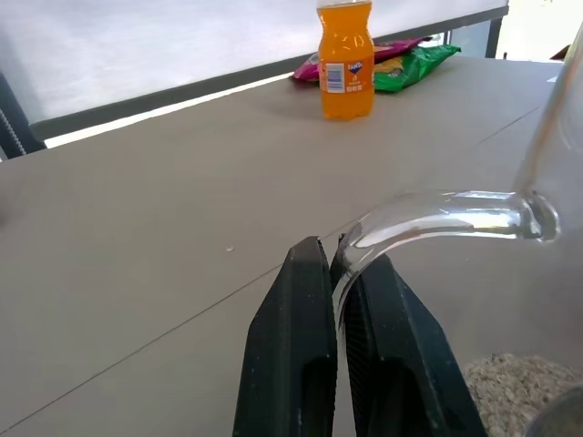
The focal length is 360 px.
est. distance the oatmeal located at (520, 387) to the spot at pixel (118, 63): 0.68m
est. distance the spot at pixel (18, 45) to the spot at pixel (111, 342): 0.55m
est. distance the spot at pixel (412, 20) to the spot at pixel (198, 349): 1.13m
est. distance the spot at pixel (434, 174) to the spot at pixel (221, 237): 0.17m
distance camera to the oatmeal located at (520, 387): 0.14m
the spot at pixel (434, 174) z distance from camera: 0.29m
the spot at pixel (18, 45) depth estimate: 0.52m
